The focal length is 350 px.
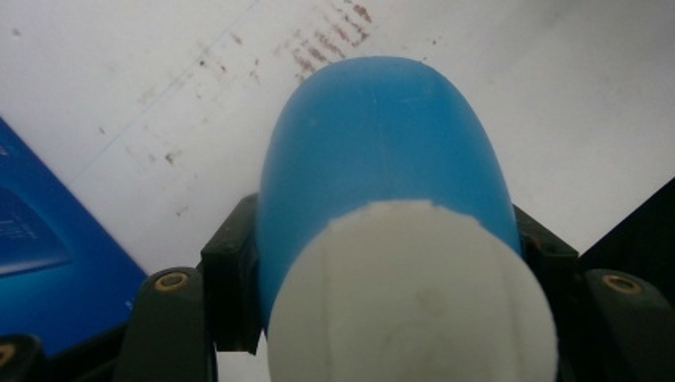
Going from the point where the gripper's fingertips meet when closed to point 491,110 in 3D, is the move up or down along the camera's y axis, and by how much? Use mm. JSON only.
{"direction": "up", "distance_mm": 67}

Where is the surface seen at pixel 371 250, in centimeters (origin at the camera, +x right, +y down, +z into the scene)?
(0.6, 1.0, 5.8)

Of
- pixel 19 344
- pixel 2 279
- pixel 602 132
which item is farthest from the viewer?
pixel 602 132

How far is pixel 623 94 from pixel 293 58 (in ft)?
0.79

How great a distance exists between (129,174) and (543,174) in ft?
1.02

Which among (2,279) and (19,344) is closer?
(19,344)

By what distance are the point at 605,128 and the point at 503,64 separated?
8.7 cm

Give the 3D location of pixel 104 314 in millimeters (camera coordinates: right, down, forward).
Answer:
(-142, 75, 209)

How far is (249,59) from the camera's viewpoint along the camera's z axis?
0.26 metres

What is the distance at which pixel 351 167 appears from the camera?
0.07m

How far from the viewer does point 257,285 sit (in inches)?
3.06

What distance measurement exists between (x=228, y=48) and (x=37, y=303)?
199 millimetres

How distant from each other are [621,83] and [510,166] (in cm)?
9.8

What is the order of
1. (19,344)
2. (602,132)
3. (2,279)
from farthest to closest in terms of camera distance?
(602,132), (2,279), (19,344)

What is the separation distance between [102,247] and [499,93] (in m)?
0.31

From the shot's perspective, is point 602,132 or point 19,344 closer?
point 19,344

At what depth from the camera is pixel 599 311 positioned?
60 mm

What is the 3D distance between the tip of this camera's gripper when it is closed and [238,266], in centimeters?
5.2

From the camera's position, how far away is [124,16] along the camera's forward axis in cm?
26.2

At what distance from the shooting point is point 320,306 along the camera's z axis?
5.5cm

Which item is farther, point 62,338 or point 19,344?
point 62,338

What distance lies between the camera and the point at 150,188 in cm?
26.4

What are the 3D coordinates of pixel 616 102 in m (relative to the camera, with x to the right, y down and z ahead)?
(0.202, -0.064, 0.248)

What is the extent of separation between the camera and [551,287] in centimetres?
7.2

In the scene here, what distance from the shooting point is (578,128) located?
0.819 feet

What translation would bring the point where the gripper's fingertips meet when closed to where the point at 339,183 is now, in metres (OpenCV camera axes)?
(-0.009, -0.009, -0.043)

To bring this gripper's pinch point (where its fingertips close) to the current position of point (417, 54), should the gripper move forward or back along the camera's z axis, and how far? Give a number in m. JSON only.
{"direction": "forward", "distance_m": 0.139}
